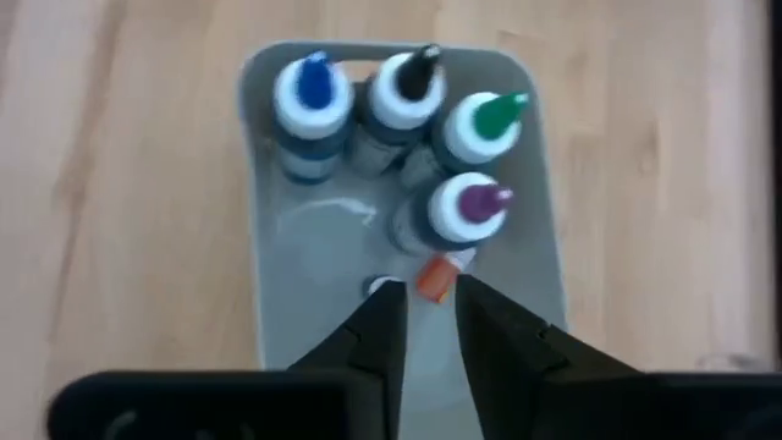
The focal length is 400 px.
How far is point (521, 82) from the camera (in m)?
0.191
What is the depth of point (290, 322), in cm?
22.4
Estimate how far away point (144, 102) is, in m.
0.226
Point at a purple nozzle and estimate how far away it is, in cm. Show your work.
Position in the image: (484, 199)
Edge pixels: (458, 204), (507, 204)
Span in the image = 507 - 458 = 49 px
Physical span: about 1.8 cm
Depth = focal length * physical span / span in the image = 400 * 1.8 / 49 = 14.7 cm
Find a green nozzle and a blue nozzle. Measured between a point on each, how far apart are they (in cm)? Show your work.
Green nozzle: pixel (497, 111), depth: about 14.8 cm
Blue nozzle: pixel (315, 84), depth: about 14.2 cm
Difference across the image: about 6.7 cm
Depth difference = 14.8 - 14.2 = 0.6 cm
Distance = sqrt(difference across the image^2 + depth difference^2) = sqrt(6.7^2 + 0.6^2) = 6.7 cm
